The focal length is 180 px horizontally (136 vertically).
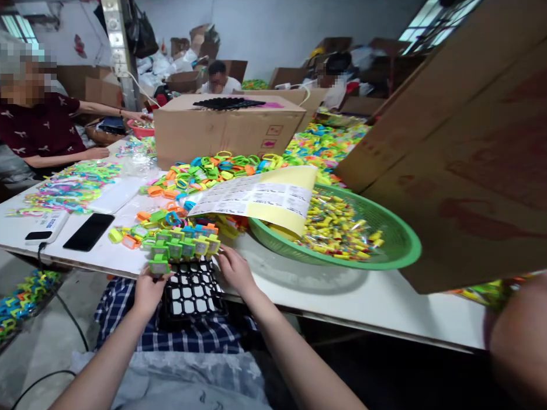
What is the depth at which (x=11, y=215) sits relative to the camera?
0.886 feet

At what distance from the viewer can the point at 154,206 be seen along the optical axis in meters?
0.52

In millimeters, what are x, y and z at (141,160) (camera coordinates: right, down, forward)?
(-496, -252, 615)

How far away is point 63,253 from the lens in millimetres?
286

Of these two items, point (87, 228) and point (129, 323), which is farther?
point (87, 228)

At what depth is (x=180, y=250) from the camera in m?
0.34

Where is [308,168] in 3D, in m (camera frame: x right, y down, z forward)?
(0.095, -0.150, 0.690)

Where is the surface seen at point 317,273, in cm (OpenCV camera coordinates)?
(9.5, 22.5, 56.9)

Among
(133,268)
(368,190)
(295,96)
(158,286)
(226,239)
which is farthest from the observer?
(295,96)

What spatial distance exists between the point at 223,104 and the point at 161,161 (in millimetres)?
357

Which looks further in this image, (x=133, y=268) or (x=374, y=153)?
(x=374, y=153)

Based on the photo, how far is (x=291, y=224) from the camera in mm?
512

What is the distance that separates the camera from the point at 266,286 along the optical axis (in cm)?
46.1

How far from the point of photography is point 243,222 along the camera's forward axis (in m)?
0.57

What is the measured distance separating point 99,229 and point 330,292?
613 millimetres

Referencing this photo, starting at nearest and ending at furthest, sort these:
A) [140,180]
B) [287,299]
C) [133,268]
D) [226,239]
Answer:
[133,268]
[287,299]
[226,239]
[140,180]

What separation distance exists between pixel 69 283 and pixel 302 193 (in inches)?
46.13

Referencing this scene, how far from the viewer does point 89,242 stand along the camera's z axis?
33.4 cm

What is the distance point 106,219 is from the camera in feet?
1.34

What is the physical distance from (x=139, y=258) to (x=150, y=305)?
0.474 feet

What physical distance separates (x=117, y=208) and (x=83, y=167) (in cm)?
34.3

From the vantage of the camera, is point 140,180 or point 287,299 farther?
point 140,180

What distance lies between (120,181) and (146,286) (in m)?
0.58
